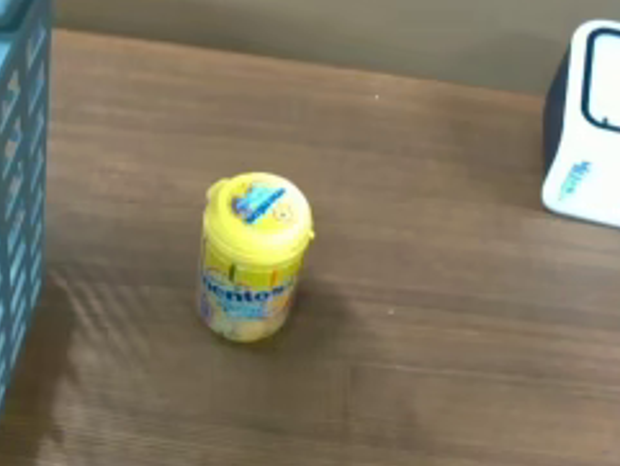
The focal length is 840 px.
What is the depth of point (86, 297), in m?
0.502
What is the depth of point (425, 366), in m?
0.492
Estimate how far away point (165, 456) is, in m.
0.440
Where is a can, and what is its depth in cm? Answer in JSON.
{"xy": [258, 214], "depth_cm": 43.0}
